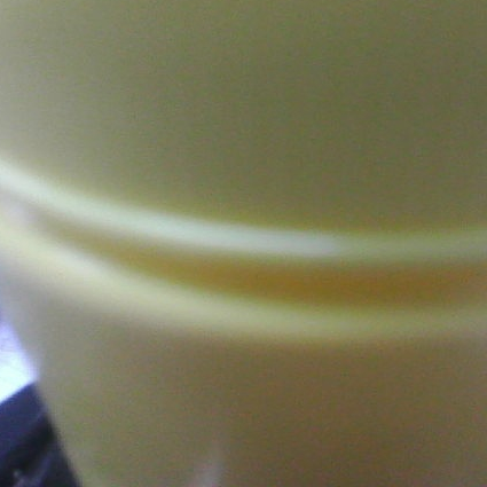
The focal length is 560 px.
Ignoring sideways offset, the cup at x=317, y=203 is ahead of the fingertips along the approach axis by 12.7 cm.
